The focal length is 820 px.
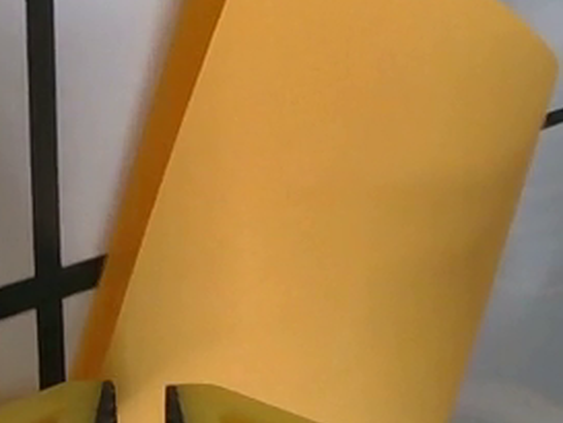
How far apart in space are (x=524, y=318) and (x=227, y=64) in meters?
0.144

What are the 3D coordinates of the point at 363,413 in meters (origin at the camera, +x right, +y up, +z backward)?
(0.014, -0.035, -0.152)

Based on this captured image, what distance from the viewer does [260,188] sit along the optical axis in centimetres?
11.8

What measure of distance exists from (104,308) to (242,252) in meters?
0.023

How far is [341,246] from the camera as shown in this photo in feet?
0.445

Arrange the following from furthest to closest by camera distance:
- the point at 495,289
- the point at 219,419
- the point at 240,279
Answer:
the point at 495,289 → the point at 240,279 → the point at 219,419

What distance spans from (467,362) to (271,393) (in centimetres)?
6.7

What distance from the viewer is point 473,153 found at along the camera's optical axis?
0.544 feet

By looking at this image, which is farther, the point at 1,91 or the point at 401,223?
the point at 401,223

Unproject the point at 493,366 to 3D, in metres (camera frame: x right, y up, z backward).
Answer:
(0.050, -0.036, -0.213)

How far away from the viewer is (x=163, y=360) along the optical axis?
10.9 cm

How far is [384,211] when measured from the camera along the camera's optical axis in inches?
5.68

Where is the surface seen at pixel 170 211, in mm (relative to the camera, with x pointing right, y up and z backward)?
(-14, 0, -106)

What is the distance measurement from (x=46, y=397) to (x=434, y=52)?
0.094 m

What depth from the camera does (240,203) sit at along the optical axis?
0.377 feet

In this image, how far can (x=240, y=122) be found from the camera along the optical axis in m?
0.112

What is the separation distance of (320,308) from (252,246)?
21 millimetres

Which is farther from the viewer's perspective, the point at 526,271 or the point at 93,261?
the point at 526,271

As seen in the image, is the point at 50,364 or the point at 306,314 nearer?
the point at 50,364

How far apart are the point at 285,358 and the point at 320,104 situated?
0.128ft

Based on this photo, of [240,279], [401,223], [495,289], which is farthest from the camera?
[495,289]

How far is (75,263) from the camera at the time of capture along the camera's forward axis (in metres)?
0.097

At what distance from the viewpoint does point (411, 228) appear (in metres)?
0.152
